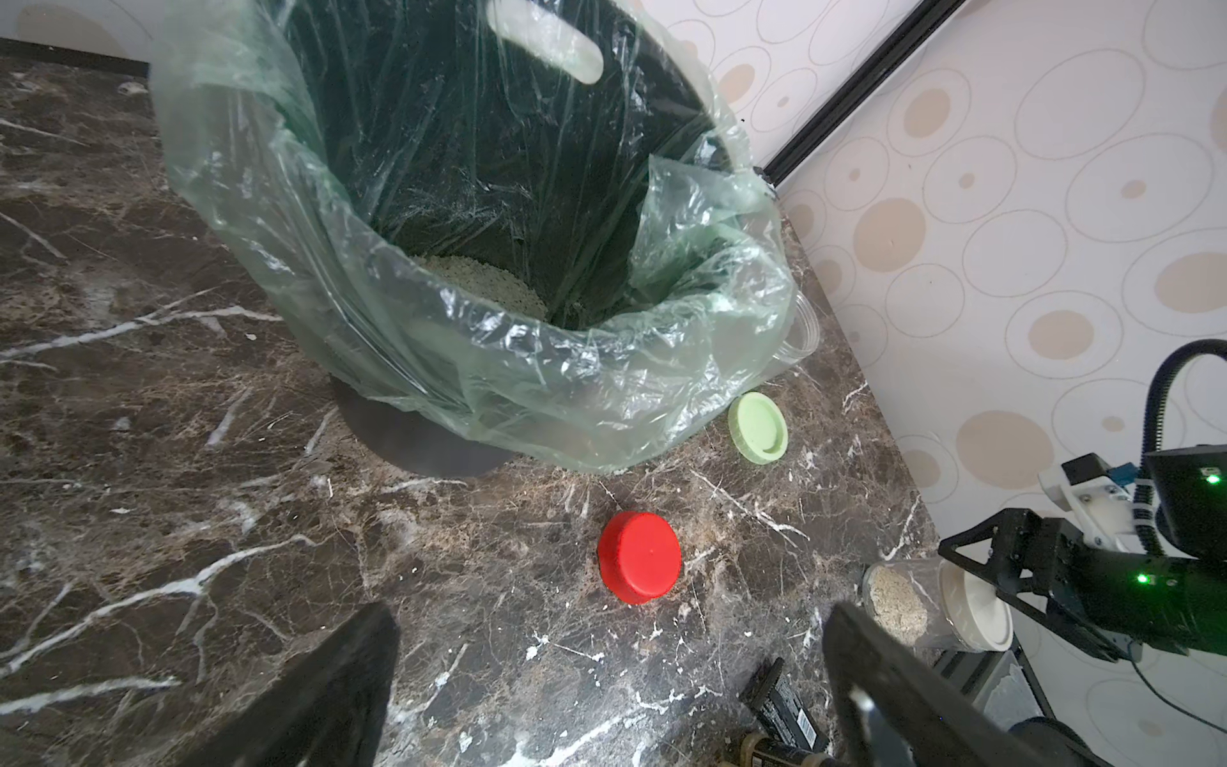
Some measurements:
Prompt: Estimate the red lid at (x=636, y=550)'s real width, not how big it looks in the image.
Response: 0.071 m

